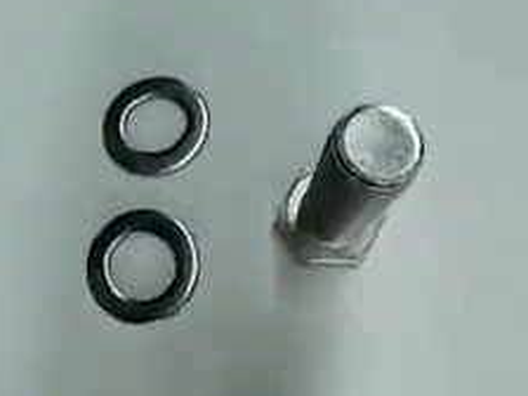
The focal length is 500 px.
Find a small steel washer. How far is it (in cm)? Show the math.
Position in the image: (152, 222)
Edge pixels: (88, 267), (199, 267)
Apparent span = 199 - 88 = 111 px
Actual span ≈ 3.5 cm
Depth = focal length · actual span / apparent span = 500 · 3.5 / 111 = 15.8 cm
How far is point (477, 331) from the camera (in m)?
0.149
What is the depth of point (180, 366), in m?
0.149
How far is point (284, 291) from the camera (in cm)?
15.2
